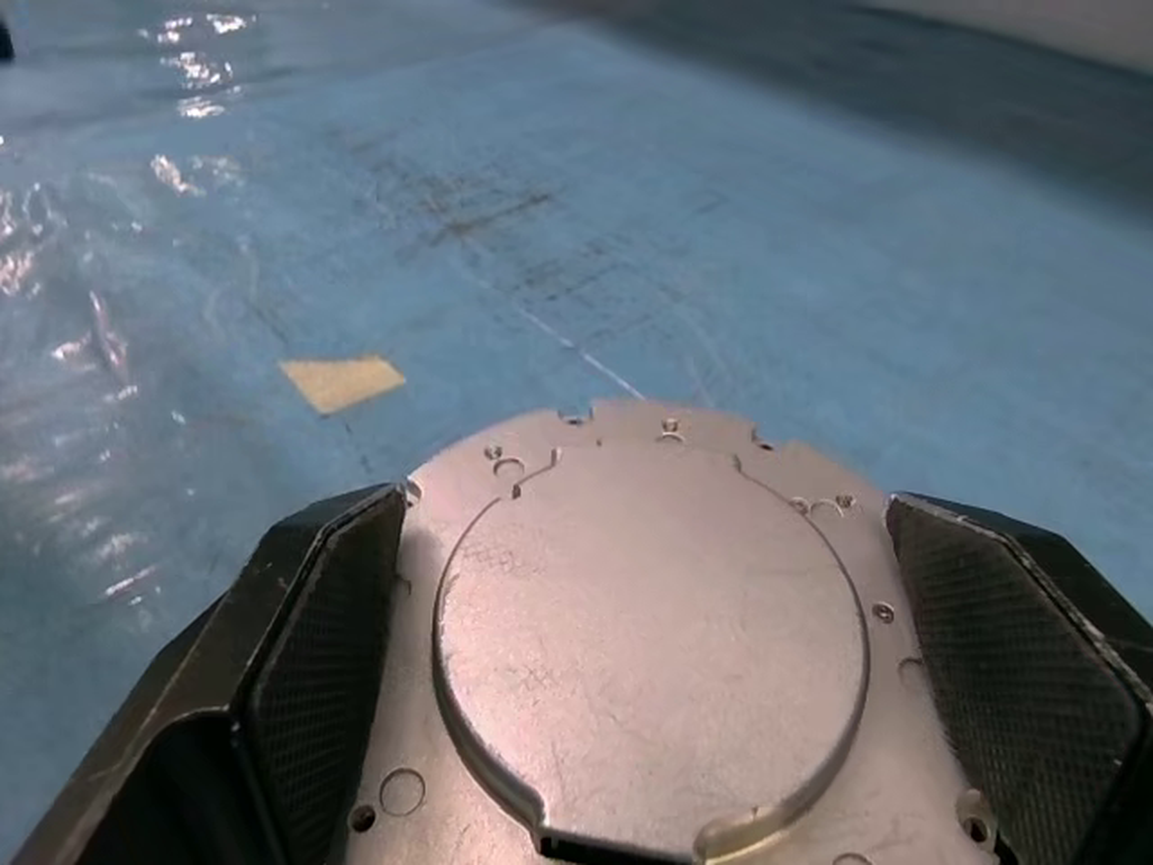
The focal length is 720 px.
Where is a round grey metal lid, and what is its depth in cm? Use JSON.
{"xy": [651, 649], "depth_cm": 8.2}
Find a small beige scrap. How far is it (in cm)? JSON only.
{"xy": [334, 386], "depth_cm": 18.9}
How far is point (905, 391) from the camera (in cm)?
19.2
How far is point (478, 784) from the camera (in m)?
0.077
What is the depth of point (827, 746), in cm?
7.4
